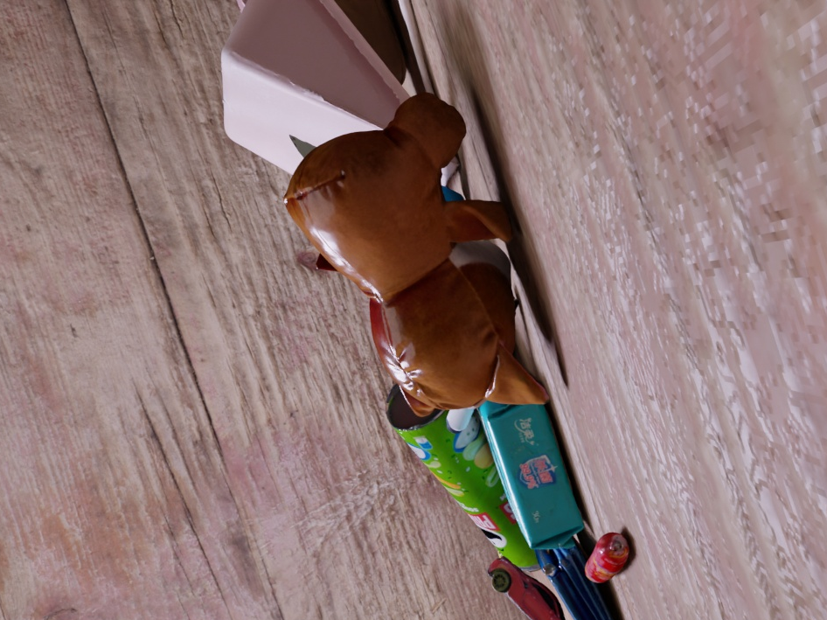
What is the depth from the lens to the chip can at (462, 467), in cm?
73.1
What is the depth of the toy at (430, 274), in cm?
50.3
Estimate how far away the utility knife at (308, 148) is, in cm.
59.4
